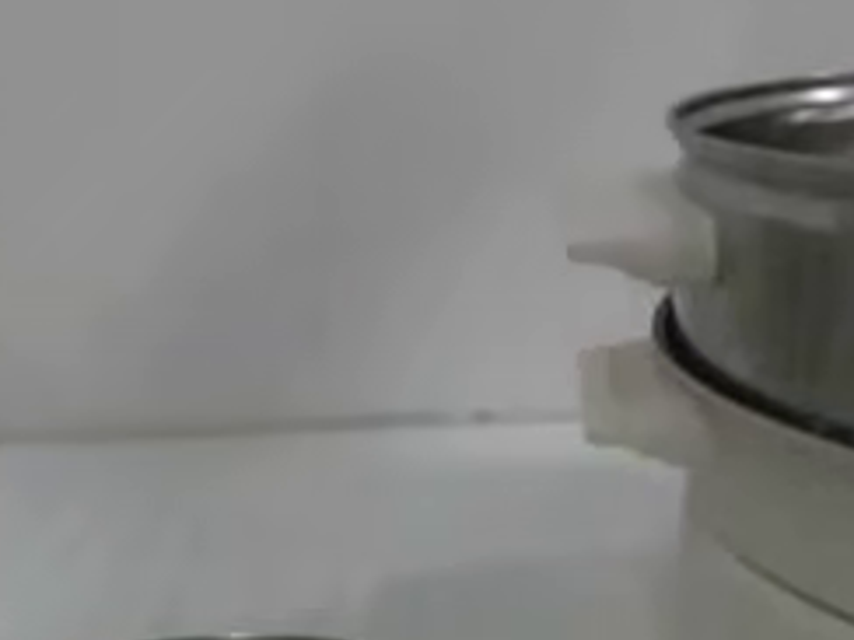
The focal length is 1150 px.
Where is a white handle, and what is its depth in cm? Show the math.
Pixel: (638, 229)
Endpoints: (569, 245), (707, 222)
Apparent span = sqrt((707 - 569)^2 + (245 - 222)^2) = 140 px
True span ≈ 4.2 cm
Distance = focal length * true span / apparent span = 1150 * 4.2 / 140 = 34.5 cm
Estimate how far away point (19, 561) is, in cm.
58.3
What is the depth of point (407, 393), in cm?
72.0
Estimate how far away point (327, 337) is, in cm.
70.5
